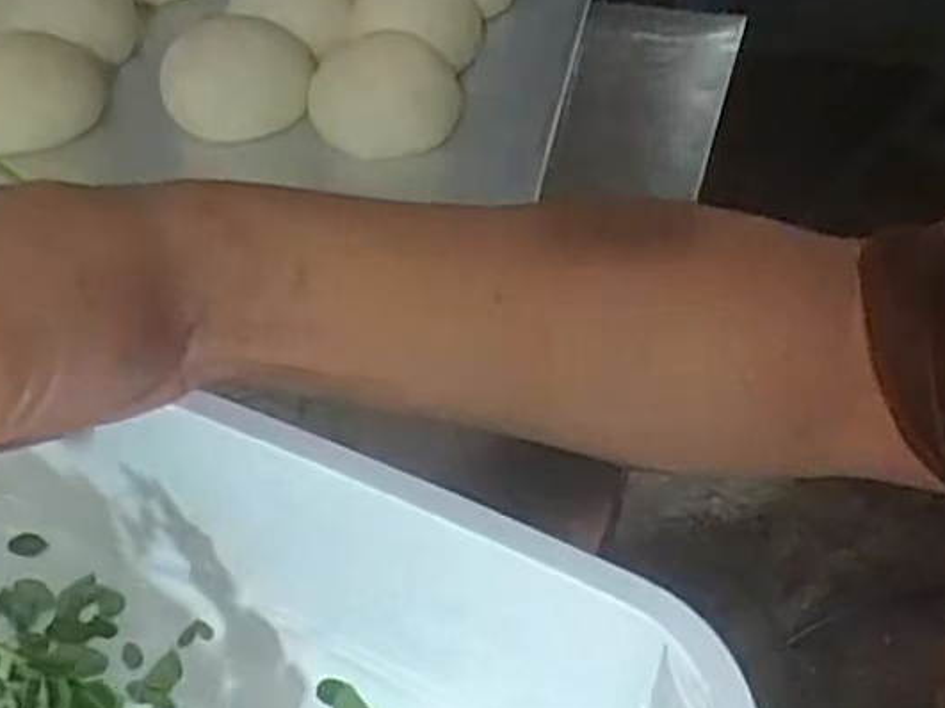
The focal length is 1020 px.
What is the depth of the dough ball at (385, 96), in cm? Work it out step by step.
Opposite edges: (307, 97), (463, 97)
True span ≈ 8.0 cm
Span in pixels = 463 − 307 = 156 px
Depth = focal length × true span ÷ span in pixels = 1020 × 8.0 ÷ 156 = 52.3 cm
